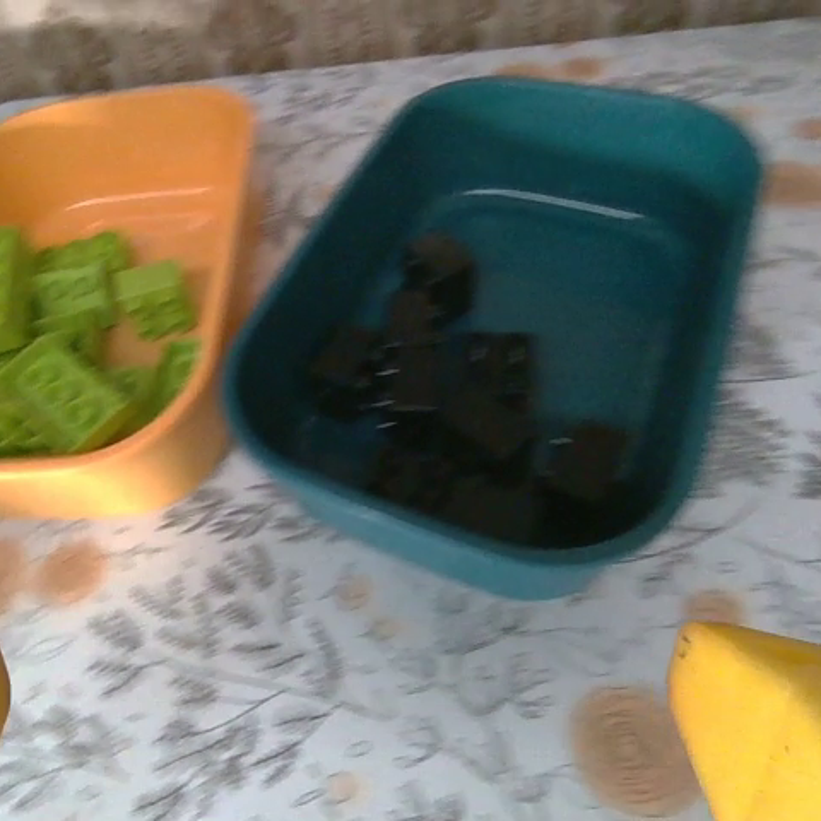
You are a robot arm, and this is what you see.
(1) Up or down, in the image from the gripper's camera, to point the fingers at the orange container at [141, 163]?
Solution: Up
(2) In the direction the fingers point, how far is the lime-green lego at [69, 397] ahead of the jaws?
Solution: 19.3 cm
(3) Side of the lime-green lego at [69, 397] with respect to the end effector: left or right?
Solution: Left
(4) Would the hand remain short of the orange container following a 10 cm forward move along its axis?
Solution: Yes
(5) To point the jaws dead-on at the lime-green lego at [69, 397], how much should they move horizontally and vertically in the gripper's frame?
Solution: Left by 11.2 cm, down by 4.5 cm
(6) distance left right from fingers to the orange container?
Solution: Left by 11.1 cm
